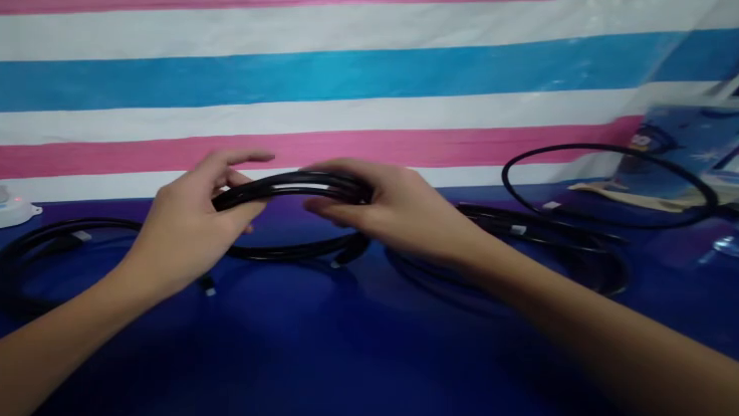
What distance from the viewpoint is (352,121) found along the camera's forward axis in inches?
18.06

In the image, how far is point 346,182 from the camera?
0.699 feet

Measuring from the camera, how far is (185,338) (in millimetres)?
242

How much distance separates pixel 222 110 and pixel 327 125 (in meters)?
0.150

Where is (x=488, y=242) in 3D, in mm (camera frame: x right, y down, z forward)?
(60, 25, 206)

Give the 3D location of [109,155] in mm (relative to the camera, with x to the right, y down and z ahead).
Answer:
(-370, -104, 372)

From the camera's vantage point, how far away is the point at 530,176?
2.011ft

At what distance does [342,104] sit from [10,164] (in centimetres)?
48.8

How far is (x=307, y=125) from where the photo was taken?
44.8cm

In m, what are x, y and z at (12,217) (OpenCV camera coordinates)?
(-0.404, 0.015, 0.257)

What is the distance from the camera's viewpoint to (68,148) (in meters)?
0.337

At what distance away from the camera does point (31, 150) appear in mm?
314

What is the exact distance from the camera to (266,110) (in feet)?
1.358

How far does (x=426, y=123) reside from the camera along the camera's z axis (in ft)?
1.613
